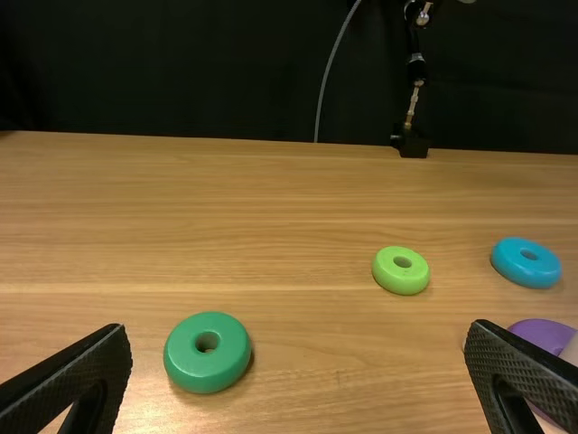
<question>Looking from the camera, how much further away is the spot at (379, 167) than the spot at (481, 299) (m)? Reply in plain English.</question>
<answer>0.228 meters behind.</answer>
<question>Looking from the camera, how much further away is the spot at (246, 122) than the spot at (227, 337) (m)? Reply in plain English.</question>
<answer>0.458 meters behind.</answer>
<question>Looking from the camera, how much further away is the spot at (45, 170) than the spot at (103, 396) (m)? Reply in plain English.</question>
<answer>0.388 meters behind.</answer>
<question>How far is it from the spot at (103, 396) over to the spot at (481, 299) (m)? Reply in plain English.</question>
<answer>I get 0.331 meters.</answer>
<question>How far would I have to move to get from the spot at (246, 122) to the spot at (379, 167) in a straight line (m)? Reply in plain English.</question>
<answer>Around 0.293 meters.</answer>
<question>Would you say the spot at (133, 246) lies more than 0.2 meters from where the camera is?</question>
<answer>yep</answer>
